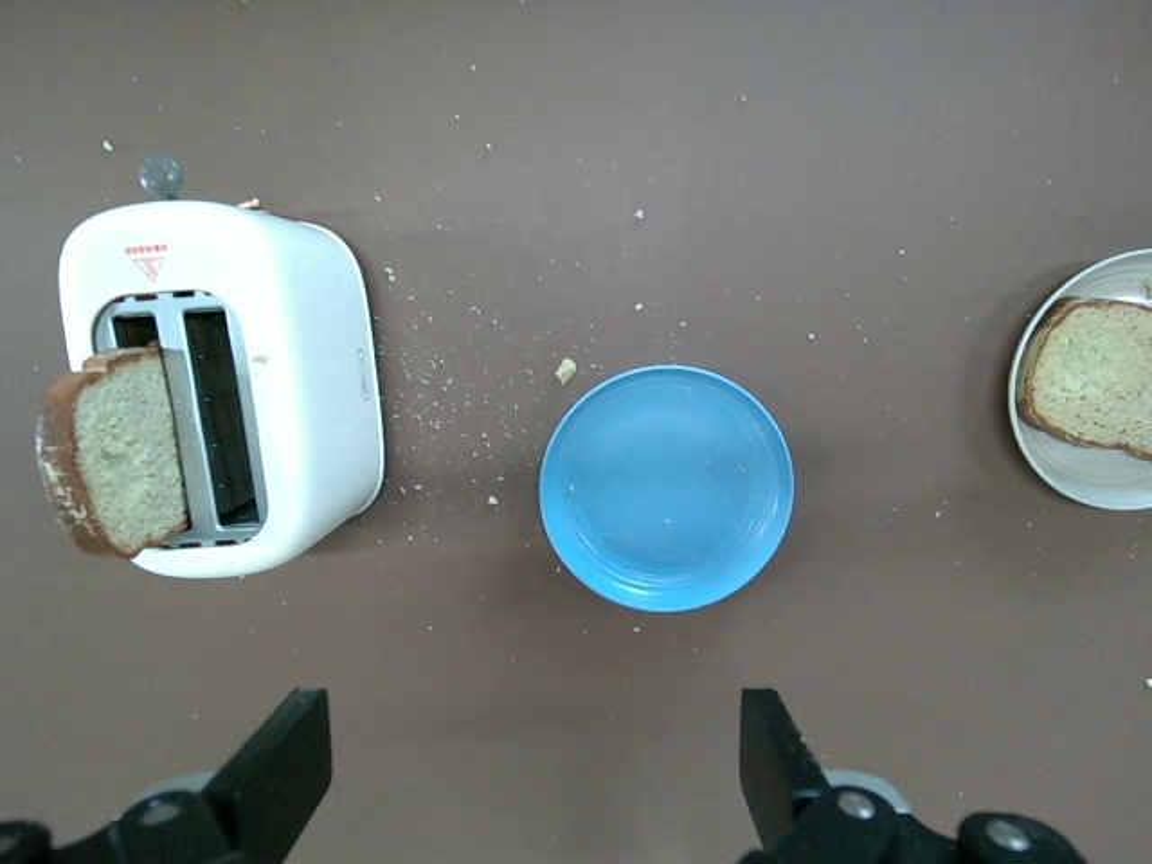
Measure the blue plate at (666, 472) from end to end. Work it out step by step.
True size ≈ 19.6 cm
Endpoints: (540, 488), (792, 488)
Apparent size = 792 − 540 = 252 px
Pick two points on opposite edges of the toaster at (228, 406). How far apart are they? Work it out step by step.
True size ≈ 21.3 cm
Endpoints: (199, 201), (252, 570)
Apparent size = √((252 − 199)² + (570 − 201)²) = 373 px
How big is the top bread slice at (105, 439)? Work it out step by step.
True size ≈ 10.4 cm
Endpoints: (92, 357), (124, 556)
Apparent size = √((124 − 92)² + (556 − 357)²) = 202 px
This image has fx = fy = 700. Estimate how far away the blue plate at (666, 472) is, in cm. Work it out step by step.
Depth = focal length × true size ÷ apparent size = 700 × 19.6 ÷ 252 = 54.4 cm
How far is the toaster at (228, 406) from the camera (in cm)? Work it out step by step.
Depth = focal length × true size ÷ apparent size = 700 × 21.3 ÷ 373 = 40.0 cm
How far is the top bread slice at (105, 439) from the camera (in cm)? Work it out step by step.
Depth = focal length × true size ÷ apparent size = 700 × 10.4 ÷ 202 = 36.0 cm
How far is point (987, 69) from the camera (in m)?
0.508
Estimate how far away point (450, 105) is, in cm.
51.8
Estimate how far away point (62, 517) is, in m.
0.338
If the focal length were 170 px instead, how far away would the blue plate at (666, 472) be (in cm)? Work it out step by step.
Depth = focal length × true size ÷ apparent size = 170 × 19.6 ÷ 252 = 13.2 cm
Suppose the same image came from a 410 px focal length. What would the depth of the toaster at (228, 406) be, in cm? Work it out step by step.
Depth = focal length × true size ÷ apparent size = 410 × 21.3 ÷ 373 = 23.4 cm
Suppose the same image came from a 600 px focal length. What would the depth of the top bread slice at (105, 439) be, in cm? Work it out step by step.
Depth = focal length × true size ÷ apparent size = 600 × 10.4 ÷ 202 = 30.9 cm
